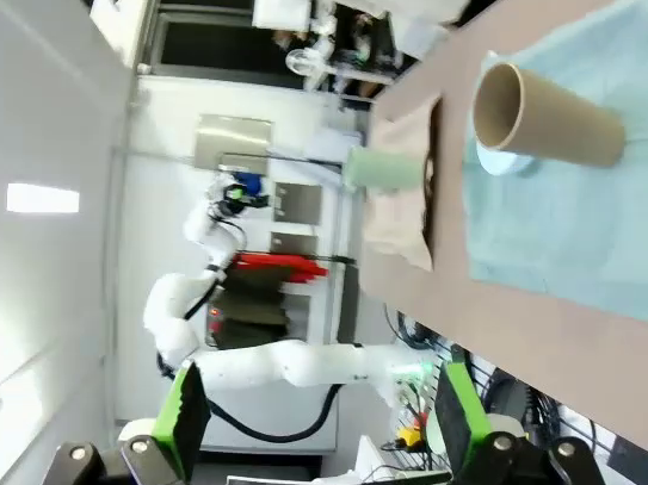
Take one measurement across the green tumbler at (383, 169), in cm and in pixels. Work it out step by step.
Real size ≈ 7.8 cm
Endpoints: (382, 188), (385, 151)
Size in pixels = √((385 - 382)² + (188 - 151)²) = 37 px
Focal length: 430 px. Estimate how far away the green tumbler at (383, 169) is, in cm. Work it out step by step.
Distance from the camera = focal length × real size / size in pixels = 430 × 7.8 / 37 = 90.6 cm
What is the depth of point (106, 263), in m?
3.88
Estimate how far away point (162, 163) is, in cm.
436.1
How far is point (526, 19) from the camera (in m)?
0.53
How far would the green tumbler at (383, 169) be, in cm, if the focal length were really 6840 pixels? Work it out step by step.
Distance from the camera = focal length × real size / size in pixels = 6840 × 7.8 / 37 = 1441.9 cm
